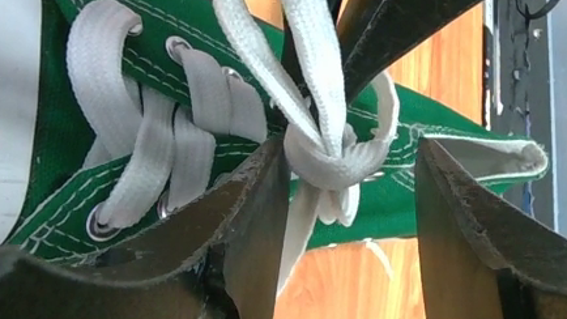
To grab the sneaker at (x=34, y=97) from the side while staying clear of the white shoelace at (x=149, y=130), approach from its left or right side, camera's view?
left
If the white shoelace at (x=149, y=130) tows the sneaker at (x=34, y=97) behind it, which way is the pair heading in the image, right or left?
right
